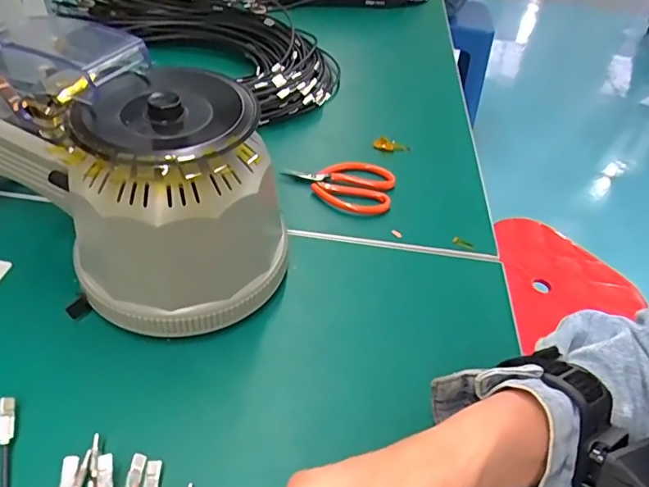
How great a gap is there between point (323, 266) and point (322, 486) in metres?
0.23

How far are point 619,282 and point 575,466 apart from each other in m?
0.69

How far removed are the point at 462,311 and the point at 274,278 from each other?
0.17 metres

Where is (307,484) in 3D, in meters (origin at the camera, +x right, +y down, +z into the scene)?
(-0.008, 0.108, 0.224)

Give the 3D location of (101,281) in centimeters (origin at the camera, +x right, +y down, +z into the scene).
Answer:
(-15.7, 2.7, 35.1)

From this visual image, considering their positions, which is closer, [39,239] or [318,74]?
[39,239]

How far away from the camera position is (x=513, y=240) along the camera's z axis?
35.99 inches

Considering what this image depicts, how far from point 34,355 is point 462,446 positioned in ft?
0.95

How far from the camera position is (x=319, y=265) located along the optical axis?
1.422 feet

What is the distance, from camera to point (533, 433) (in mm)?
263

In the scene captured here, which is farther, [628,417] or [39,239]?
[39,239]

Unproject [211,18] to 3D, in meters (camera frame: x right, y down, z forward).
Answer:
(-0.166, -0.329, 0.733)

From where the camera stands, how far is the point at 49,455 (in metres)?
0.30

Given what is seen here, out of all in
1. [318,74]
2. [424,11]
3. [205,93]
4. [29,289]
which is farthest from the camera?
[424,11]

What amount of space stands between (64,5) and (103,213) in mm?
621

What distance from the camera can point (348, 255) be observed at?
1.457 feet

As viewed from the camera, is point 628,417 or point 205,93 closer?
point 628,417

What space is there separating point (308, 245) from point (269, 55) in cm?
35.1

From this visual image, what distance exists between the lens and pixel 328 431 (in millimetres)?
335

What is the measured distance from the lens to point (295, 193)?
508 mm

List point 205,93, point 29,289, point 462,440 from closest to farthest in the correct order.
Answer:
point 462,440 < point 205,93 < point 29,289

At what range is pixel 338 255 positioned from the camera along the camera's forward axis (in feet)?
1.45

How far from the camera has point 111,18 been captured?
29.25 inches
